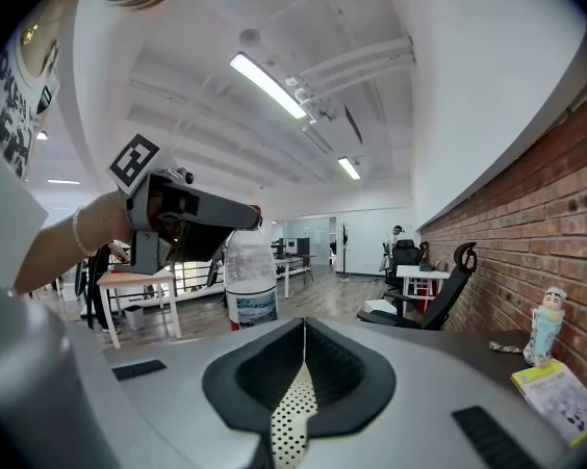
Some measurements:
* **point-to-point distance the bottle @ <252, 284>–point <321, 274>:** 5.31 metres.
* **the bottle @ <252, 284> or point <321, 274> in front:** The bottle @ <252, 284>.
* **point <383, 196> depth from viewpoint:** 4.32 metres.
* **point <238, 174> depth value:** 5.12 metres.
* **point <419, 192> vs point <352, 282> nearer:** Point <419, 192>.
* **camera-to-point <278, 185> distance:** 6.46 metres.
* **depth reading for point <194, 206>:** 0.15 metres.
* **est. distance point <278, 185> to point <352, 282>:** 4.75 metres.
